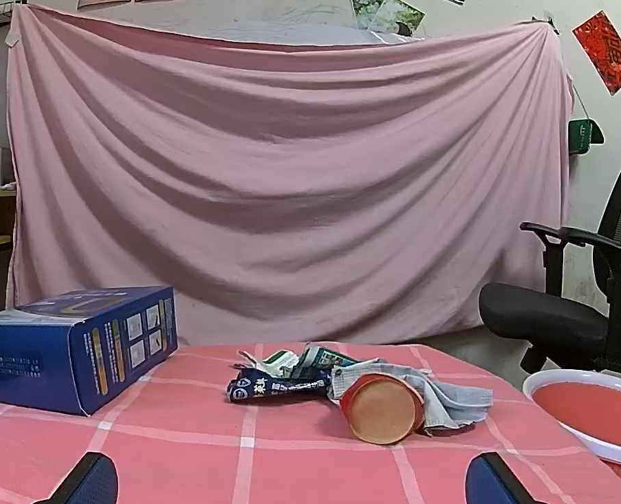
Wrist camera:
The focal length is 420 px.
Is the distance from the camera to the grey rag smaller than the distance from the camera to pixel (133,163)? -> Yes.
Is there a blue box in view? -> Yes.
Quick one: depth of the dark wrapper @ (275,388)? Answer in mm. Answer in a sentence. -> Relative to the camera, the dark wrapper @ (275,388) sits at a depth of 338 mm.
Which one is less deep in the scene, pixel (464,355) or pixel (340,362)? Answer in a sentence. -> Comparing how far pixel (464,355) and pixel (340,362) are from the camera, the nearer is pixel (340,362).
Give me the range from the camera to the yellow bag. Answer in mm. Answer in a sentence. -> I don't see the yellow bag anywhere in the frame.
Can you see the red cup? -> Yes.
